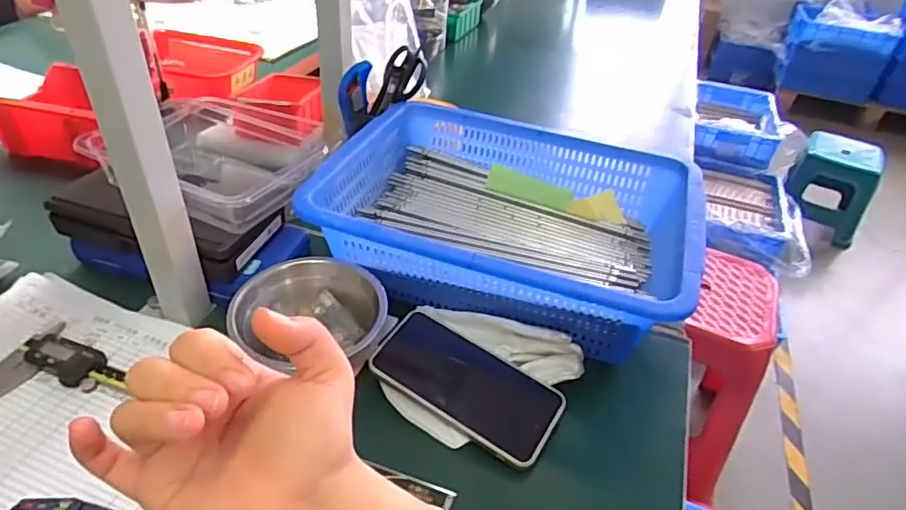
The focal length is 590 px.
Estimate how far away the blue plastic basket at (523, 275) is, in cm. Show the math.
Opposite edges: (297, 189), (701, 286)
Physical size parallel to the image plane ~ 41.7 cm
Size in the image = sqrt((701 - 297)**2 + (286 - 189)**2) = 415 px
Depth = focal length * physical size / size in the image = 590 * 41.7 / 415 = 59.3 cm
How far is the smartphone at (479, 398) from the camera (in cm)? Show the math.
Opposite edges: (383, 340), (549, 435)
Physical size parallel to the image plane ~ 15.9 cm
Size in the image = sqrt((549 - 383)**2 + (435 - 340)**2) = 191 px
Depth = focal length * physical size / size in the image = 590 * 15.9 / 191 = 49.1 cm
